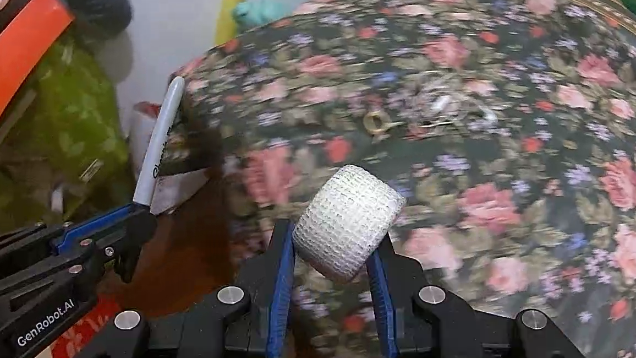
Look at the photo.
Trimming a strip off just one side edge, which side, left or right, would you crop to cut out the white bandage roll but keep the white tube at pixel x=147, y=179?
right
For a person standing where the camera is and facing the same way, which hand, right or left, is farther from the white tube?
right
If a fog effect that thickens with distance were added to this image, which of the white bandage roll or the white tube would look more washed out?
the white tube
